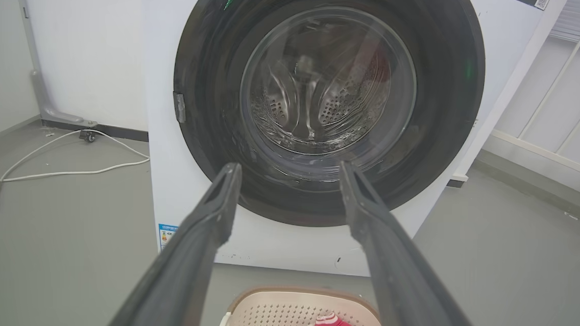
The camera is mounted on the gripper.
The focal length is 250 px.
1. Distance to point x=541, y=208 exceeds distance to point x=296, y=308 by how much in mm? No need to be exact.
756 millimeters
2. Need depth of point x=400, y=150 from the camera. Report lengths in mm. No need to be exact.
462 millimeters
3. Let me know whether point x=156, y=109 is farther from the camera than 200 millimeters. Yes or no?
yes
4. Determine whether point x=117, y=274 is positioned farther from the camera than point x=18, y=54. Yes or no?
no
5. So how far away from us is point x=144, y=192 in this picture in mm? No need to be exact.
845 millimeters
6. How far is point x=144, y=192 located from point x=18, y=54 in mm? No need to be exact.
689 millimeters
